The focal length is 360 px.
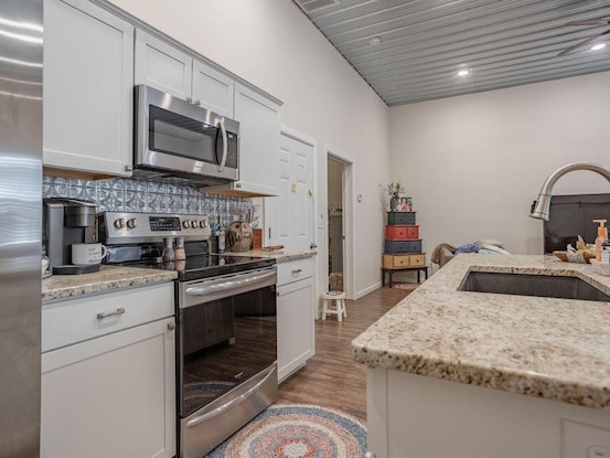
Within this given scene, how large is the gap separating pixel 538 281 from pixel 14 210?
6.21 ft

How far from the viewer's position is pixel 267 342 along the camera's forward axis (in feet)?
7.12

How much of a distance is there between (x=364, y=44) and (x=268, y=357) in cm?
417

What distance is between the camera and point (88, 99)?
161cm

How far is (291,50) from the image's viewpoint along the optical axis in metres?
3.78

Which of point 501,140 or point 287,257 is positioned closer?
point 287,257

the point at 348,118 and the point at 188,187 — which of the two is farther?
the point at 348,118

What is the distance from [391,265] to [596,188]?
3377 mm

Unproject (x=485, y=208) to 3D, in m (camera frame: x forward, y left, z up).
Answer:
(6.22, -3.18, 0.37)

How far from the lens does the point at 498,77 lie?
5701 mm

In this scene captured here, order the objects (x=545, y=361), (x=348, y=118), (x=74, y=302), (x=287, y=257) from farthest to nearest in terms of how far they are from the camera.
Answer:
(x=348, y=118)
(x=287, y=257)
(x=74, y=302)
(x=545, y=361)

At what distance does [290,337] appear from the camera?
8.24ft

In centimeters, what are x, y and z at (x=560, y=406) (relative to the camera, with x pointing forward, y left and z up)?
(47, -34, -23)

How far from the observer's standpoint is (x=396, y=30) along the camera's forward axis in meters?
4.31

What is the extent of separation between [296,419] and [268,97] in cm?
224

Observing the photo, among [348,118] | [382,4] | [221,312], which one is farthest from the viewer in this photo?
[348,118]

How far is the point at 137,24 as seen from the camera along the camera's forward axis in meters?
1.80

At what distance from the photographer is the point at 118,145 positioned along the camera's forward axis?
5.70ft

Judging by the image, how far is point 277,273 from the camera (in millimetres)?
2333

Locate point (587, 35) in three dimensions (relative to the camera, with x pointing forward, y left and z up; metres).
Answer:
(4.41, -3.54, 2.42)

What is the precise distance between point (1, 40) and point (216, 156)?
124cm

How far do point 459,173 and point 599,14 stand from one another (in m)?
2.87

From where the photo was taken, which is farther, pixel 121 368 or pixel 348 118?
pixel 348 118
